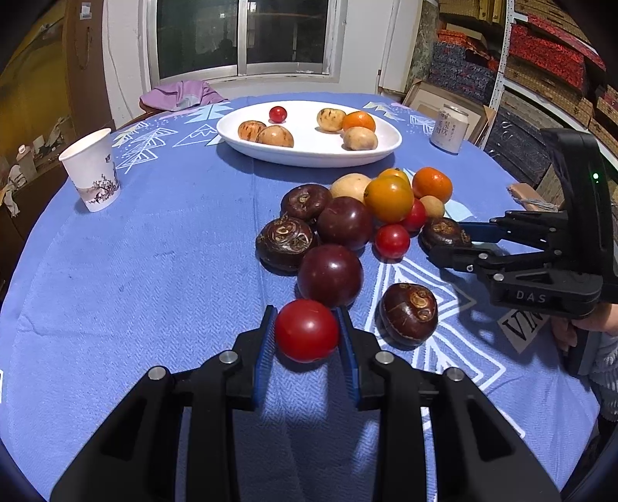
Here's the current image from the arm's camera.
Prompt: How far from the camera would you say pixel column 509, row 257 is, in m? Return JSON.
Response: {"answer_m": 0.114}

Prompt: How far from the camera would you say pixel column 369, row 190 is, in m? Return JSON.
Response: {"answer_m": 0.164}

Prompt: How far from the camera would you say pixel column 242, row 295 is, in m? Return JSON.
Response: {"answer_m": 0.148}

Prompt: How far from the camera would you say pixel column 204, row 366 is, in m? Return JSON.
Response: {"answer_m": 0.071}

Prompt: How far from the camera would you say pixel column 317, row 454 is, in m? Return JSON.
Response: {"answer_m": 0.085}

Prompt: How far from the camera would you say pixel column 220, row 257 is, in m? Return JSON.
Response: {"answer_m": 0.167}

